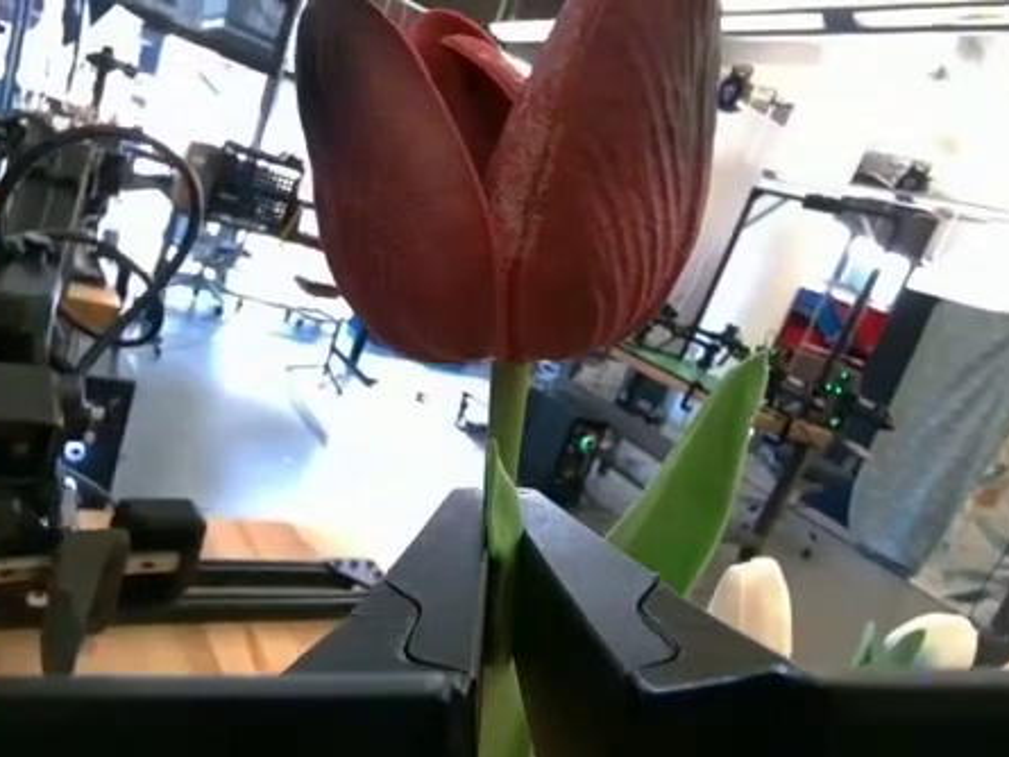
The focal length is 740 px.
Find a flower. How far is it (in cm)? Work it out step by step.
Location: (511, 189)
Edge pixels: (314, 181), (706, 181)
Span in pixels = 706 - 314 = 392 px
Actual span ≈ 4.8 cm
Depth = focal length × actual span / span in pixels = 740 × 4.8 / 392 = 9.1 cm
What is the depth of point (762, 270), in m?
4.527
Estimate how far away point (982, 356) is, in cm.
430.4
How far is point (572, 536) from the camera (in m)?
0.087
